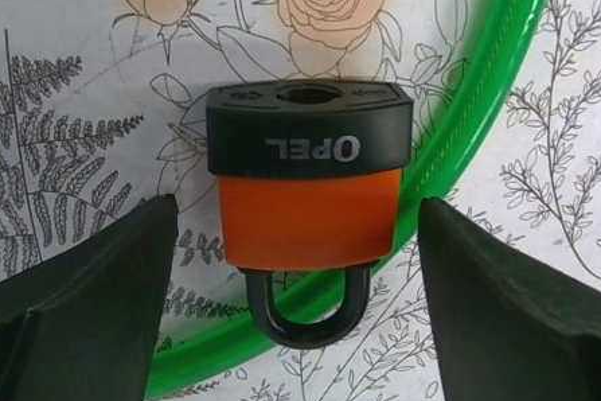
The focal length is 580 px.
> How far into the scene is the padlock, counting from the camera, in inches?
approximately 5 inches
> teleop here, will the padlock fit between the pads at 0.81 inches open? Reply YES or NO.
NO
